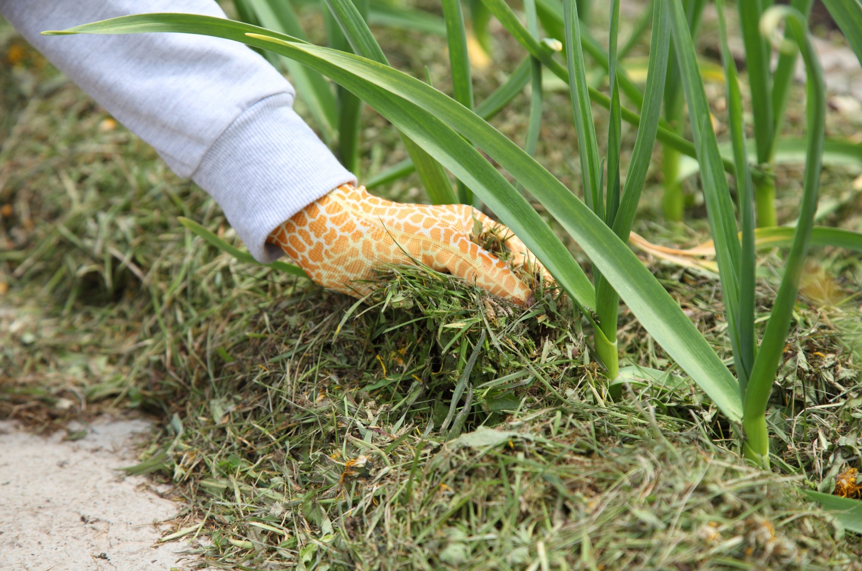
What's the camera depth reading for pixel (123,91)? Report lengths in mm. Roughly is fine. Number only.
510

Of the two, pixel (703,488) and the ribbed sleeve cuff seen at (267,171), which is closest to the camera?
pixel (703,488)

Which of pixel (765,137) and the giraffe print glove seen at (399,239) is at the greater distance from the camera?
pixel (765,137)

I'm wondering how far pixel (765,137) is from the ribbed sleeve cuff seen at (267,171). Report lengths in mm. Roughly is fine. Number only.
366

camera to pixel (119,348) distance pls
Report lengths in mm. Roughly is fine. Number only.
647

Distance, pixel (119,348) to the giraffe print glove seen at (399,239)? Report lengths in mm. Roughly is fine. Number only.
280

